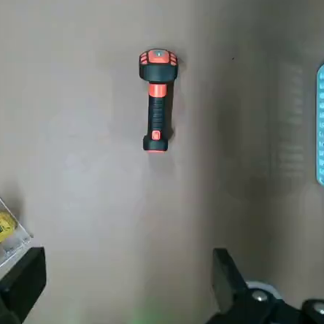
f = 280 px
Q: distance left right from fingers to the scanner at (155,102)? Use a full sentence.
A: The lateral shift required before the jaws line up with the scanner at (155,102) is 0.019 meters to the right.
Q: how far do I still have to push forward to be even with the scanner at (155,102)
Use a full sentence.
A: The scanner at (155,102) lies ahead of the gripper tips, along the gripper axis, by 0.375 meters.
